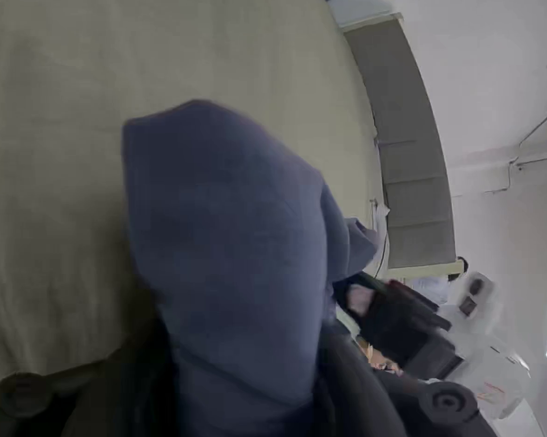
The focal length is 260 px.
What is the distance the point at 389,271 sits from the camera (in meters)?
0.96

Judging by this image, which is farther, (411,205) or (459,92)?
(459,92)

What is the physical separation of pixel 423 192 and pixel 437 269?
0.998 ft

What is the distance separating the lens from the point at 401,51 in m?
0.95

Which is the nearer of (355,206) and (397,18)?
(355,206)

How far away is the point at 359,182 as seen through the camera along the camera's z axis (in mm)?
595

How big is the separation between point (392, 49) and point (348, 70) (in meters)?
0.51

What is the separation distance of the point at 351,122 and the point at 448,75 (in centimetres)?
153.4

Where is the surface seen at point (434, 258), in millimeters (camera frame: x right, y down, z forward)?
(626, 171, 913)

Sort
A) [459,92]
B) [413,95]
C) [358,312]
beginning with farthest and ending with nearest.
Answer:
[459,92] → [413,95] → [358,312]

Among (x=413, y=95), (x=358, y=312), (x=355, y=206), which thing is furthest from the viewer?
(x=413, y=95)

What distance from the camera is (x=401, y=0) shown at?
0.90 m

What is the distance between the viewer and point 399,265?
3.147ft

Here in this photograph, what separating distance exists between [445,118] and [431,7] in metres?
0.75

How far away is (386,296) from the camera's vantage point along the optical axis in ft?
0.67

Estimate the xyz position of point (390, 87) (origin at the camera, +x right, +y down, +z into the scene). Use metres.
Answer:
(0.518, -0.543, 0.974)

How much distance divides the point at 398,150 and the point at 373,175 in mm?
255

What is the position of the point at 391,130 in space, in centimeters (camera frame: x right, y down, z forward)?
(48.8, -34.2, 97.1)

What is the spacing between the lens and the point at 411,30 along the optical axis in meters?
1.12

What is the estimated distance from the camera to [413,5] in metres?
0.93

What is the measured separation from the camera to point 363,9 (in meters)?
0.98

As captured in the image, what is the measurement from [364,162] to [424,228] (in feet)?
1.50

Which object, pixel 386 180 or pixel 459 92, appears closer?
pixel 386 180
